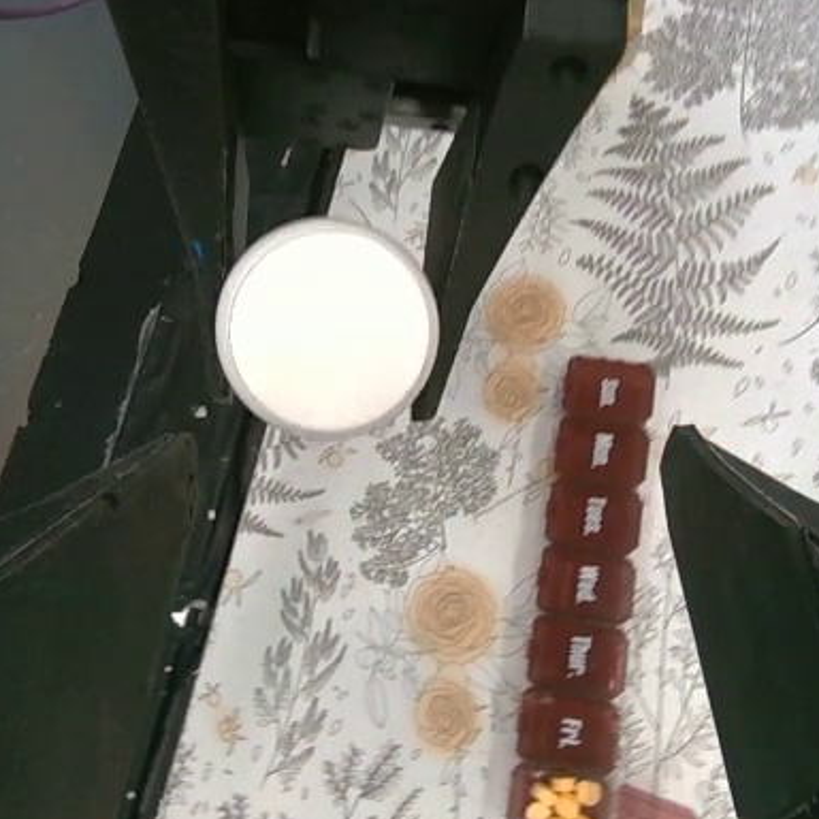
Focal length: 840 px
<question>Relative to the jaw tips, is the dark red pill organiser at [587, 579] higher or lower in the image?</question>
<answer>lower</answer>
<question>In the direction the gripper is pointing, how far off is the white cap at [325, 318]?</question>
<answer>approximately 2.6 centimeters</answer>
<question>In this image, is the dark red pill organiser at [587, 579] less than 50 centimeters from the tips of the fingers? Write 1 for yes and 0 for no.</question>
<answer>1</answer>
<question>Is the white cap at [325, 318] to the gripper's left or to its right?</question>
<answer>left</answer>
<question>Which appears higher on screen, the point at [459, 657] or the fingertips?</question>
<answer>the fingertips</answer>
